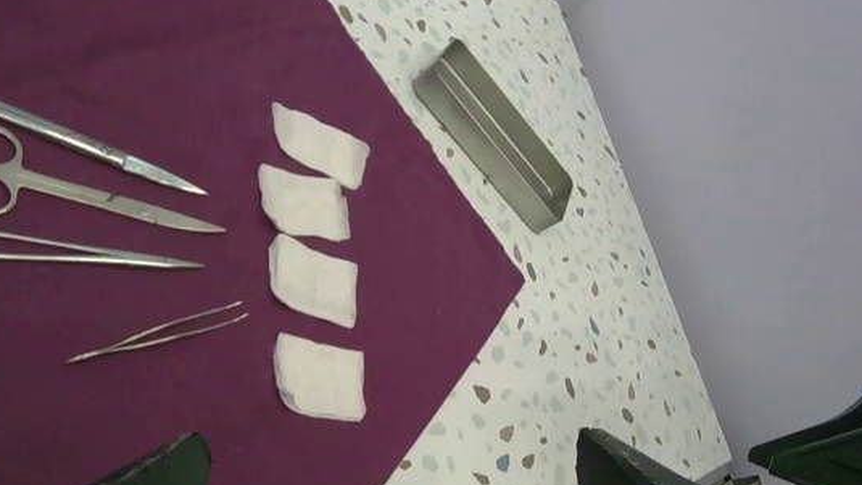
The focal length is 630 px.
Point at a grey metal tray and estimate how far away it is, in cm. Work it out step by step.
Pixel: (455, 86)
Endpoints: (434, 62), (562, 215)
Apparent size = √((562 − 434)² + (215 − 62)²) = 199 px
Actual size ≈ 20.2 cm
Distance from the camera = focal length × actual size ÷ apparent size = 630 × 20.2 ÷ 199 = 63.9 cm
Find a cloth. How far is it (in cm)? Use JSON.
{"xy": [300, 205], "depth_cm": 43.2}
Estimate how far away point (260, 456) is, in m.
0.35
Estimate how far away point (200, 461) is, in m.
0.14
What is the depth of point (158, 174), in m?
0.36
